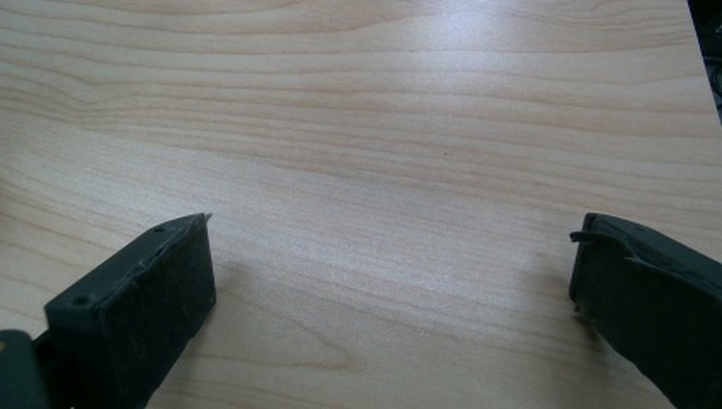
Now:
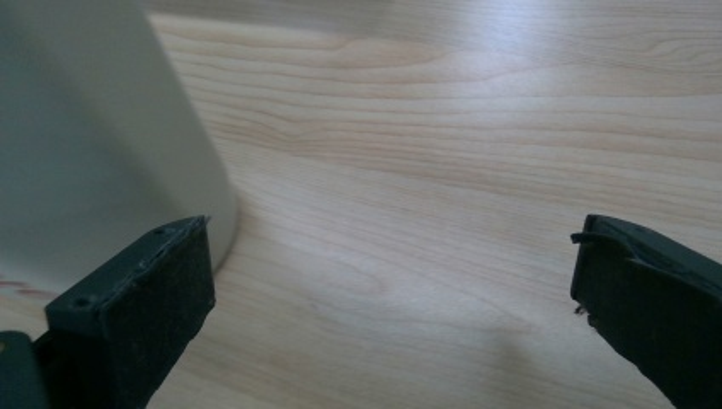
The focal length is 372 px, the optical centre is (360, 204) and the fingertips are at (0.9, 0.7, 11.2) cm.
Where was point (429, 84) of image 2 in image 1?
[280, 35]
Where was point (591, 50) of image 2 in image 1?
out of view
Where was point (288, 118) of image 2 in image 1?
[88, 79]
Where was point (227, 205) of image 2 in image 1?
out of view
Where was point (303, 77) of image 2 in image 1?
[120, 25]
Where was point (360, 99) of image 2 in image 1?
[188, 55]
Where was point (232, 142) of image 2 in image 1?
[3, 111]
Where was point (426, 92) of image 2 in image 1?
[273, 46]
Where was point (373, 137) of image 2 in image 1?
[195, 104]
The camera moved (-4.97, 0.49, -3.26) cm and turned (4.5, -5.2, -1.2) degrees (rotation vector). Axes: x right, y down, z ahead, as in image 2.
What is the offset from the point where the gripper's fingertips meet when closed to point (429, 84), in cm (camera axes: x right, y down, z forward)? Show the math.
Match in image 1: (280, 35)
Lens distortion: small
Corrected for the turn = (280, 35) rotated by (-4.5, 5.2, 1.2) degrees = (320, 70)
Disparity in x = 320 - 429 = -109 px
Pixels from centre = 320 - 360 = -40 px
Depth = (focal length * move right - pixels from centre * move ahead) / disparity = (372 * (-4.97) - (-40) * (-3.26)) / (-109) = (-1848.84 - 130.4) / (-109) = -1979.24 / (-109) = 18.2 cm
Right of the camera = (x - centre x) * depth / focal length = (429 - 360) * 18.2 / 372 = 3.4 cm
Down from the camera = (y - centre y) * depth / focal length = (84 - 204) * 18.2 / 372 = -5.9 cm
Offset = (right, down, depth) - fingertips = (3.4, -5.9, 18.2) - (0.9, 0.7, 11.2) = (2.5, -6.6, 7.0) cm
Between the fingers? no
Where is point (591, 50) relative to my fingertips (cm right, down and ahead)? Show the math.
Match in image 1: out of view, so can't triangulate
Estimated depth: about 18.3 cm
Right of the camera: about 11.5 cm
Down from the camera: about -7.7 cm
Offset = (right, down, depth) - fingertips = (11.5, -7.7, 18.3) - (0.9, 0.7, 11.2) = (10.6, -8.4, 7.1) cm
Between the fingers? no
